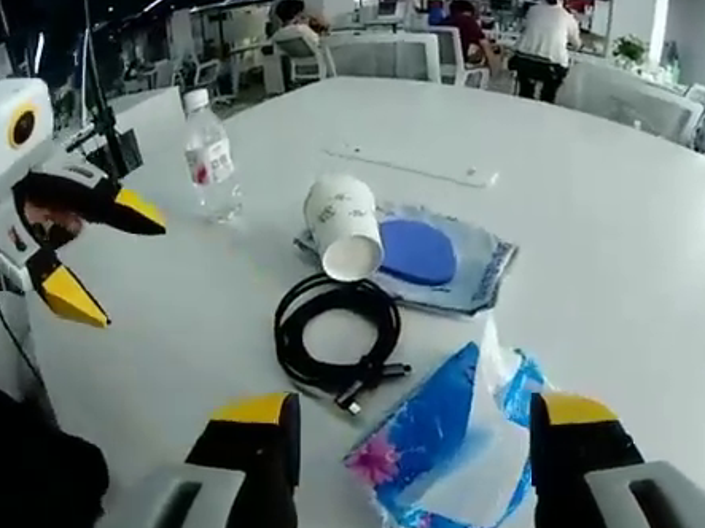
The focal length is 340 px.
Q: Depth reading at point (514, 266), in centimeters? Just the number.
A: 32.6
Q: Depth reading at point (549, 218), in centimeters? Just the number.
A: 37.9
Q: Depth reading at point (222, 99), in centimeters? Just the number.
A: 408.1
Q: Depth reading at point (576, 116), in centimeters? Just the number.
A: 70.8
Q: Depth reading at point (430, 110), in centimeters? Just the number.
A: 73.3
